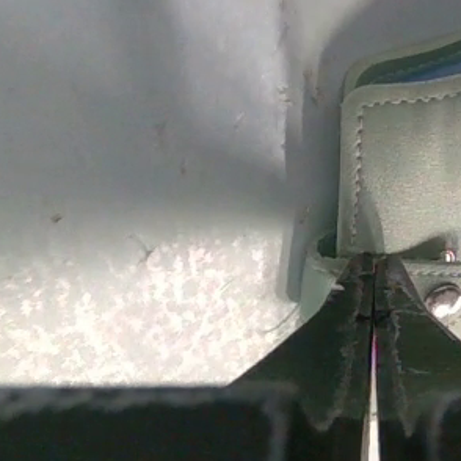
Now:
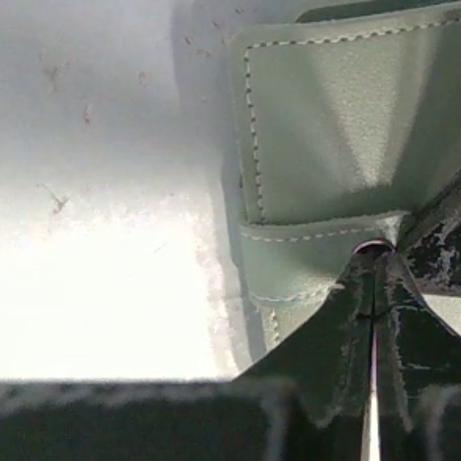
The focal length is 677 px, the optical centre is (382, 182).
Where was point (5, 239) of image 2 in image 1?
[94, 290]
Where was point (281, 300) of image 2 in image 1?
hidden
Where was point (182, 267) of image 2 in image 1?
[242, 301]
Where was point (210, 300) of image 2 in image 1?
[261, 329]
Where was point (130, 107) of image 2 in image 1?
[222, 156]
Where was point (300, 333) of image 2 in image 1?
on the gripper
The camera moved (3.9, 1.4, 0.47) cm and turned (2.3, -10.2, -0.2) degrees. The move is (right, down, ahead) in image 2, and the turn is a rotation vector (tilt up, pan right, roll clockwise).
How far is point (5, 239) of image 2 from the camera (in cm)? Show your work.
Match in image 1: (94, 290)
Lens distortion: small
Without the rotation = (94, 290) rotated by (-2.3, 10.2, 0.2) degrees = (226, 310)
Parallax in x = 226 - 5 = 221 px
Pixels from centre = 226 - 382 = -156 px
Depth = (focal length * move right - pixels from centre * move ahead) / parallax = (677 * 3.9 - (-156) * 0.47) / 221 = (2640.3 - (-73.32)) / 221 = 2713.62 / 221 = 12.3 cm
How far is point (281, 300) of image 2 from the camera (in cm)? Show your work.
Match in image 1: hidden, so can't triangulate
Estimated depth: about 15.3 cm
